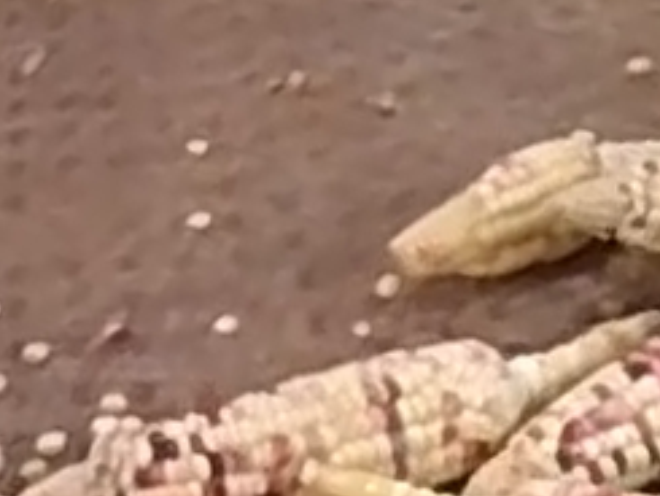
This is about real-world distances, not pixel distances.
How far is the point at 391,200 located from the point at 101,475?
0.26 meters

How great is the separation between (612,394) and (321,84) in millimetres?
340

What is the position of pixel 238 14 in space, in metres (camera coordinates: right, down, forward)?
(-0.050, -0.130, 0.955)

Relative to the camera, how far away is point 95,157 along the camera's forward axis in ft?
2.78

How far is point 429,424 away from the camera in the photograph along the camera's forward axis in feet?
1.92

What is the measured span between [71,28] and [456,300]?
0.37m

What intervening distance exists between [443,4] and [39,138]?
23.7cm

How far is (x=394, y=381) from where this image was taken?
1.935 ft

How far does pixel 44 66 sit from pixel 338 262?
278mm

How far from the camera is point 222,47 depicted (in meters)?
0.93

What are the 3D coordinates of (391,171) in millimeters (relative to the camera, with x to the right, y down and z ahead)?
(30, -36, 804)

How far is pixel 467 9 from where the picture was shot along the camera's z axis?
938 mm

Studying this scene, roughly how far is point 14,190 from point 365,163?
0.17m

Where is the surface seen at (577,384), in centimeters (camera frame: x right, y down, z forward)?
(8.9, 4.9, 60.5)

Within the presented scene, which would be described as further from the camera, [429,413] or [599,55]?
[599,55]

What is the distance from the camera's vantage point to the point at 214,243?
760 mm

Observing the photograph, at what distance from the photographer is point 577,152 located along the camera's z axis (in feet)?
2.37

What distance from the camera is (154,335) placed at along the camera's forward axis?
0.71m

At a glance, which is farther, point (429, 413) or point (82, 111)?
point (82, 111)

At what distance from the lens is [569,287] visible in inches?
27.92
